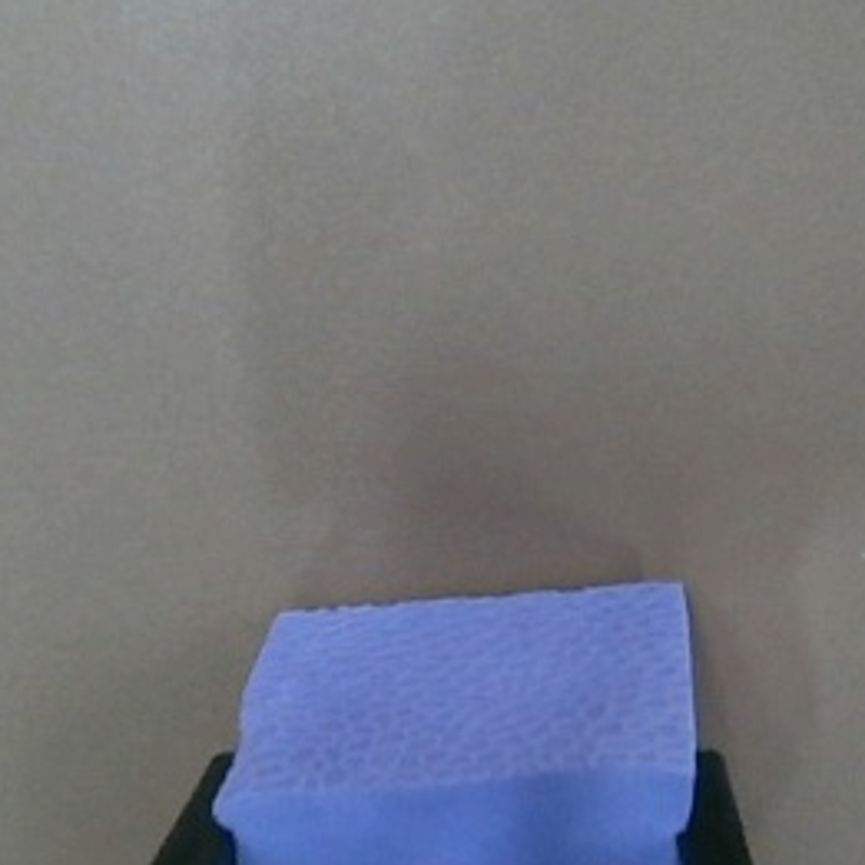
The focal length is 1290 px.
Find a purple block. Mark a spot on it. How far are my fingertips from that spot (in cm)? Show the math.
Where the fingertips would meet: pixel (467, 813), depth ≈ 16.4 cm
Purple block: pixel (459, 787), depth ≈ 13.1 cm
Forward = object depth - fingertip depth = 13.1 - 16.4 = -3.3 cm
Right of the fingertips ≈ 0.1 cm
Down from the fingertips ≈ -1.5 cm
Straight-line distance = √(forward² + right² + down²) = √((-3.3)² + 0.1² + (-1.5)²) = 3.6 cm
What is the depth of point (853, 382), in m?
0.19
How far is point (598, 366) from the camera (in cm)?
19.0
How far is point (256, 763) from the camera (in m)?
0.14
